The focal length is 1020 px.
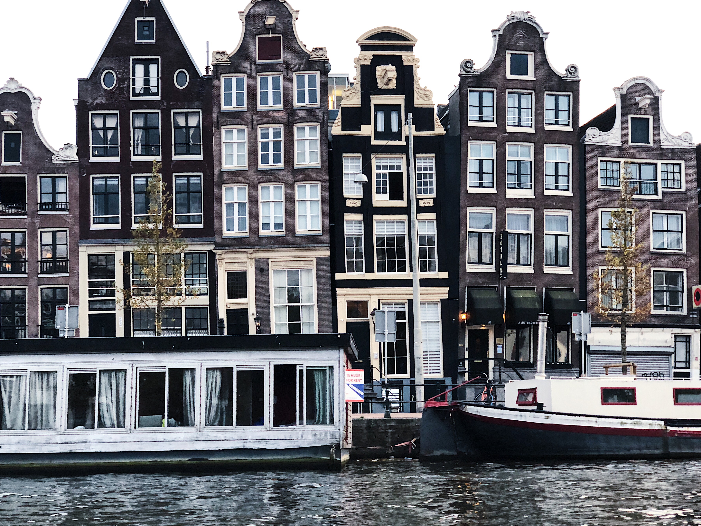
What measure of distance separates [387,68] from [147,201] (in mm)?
14101

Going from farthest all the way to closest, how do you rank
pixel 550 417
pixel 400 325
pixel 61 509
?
pixel 400 325, pixel 550 417, pixel 61 509

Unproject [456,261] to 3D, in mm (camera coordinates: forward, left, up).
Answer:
(52333, -5453, 60)

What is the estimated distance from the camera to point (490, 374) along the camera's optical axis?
51303 millimetres

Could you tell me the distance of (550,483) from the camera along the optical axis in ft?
91.9

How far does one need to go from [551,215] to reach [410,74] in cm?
1036

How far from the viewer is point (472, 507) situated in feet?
78.3

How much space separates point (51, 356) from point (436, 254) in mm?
23845

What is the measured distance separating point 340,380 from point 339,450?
223 cm

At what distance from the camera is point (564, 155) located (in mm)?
53972

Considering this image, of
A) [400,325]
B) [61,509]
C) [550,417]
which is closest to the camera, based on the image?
[61,509]

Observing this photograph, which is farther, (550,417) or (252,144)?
(252,144)

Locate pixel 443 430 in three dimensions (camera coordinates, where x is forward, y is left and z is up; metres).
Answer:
(35.31, -3.21, -5.81)

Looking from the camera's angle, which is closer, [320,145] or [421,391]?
[421,391]

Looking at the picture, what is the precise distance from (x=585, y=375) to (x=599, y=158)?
11681 mm

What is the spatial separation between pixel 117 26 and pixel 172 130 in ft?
20.4

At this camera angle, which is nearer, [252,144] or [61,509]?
[61,509]

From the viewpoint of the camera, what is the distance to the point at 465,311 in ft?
170

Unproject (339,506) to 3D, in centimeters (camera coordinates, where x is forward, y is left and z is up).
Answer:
(2410, 27, -575)

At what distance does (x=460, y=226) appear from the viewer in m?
52.4

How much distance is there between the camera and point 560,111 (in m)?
54.0

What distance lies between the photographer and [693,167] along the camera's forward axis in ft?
179

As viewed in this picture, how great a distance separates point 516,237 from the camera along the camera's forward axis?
53.0m
